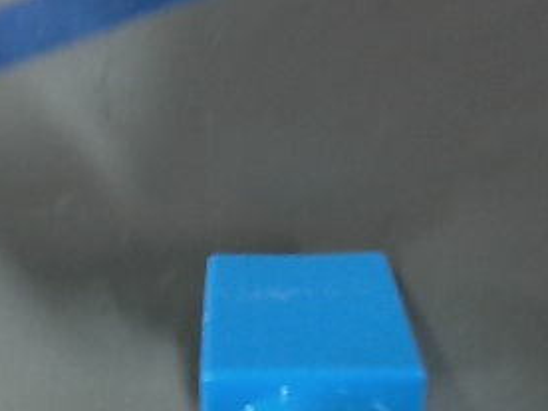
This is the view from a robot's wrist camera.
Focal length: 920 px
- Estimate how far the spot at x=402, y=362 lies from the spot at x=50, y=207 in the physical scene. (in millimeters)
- 68 millimeters
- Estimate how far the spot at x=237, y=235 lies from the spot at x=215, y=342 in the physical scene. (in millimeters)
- 33 millimeters
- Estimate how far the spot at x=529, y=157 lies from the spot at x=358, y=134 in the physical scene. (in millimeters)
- 30 millimeters
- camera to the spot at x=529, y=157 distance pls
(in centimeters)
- 16.0 centimeters
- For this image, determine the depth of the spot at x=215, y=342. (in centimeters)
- 13.4 centimeters
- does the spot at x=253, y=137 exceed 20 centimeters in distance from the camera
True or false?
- false
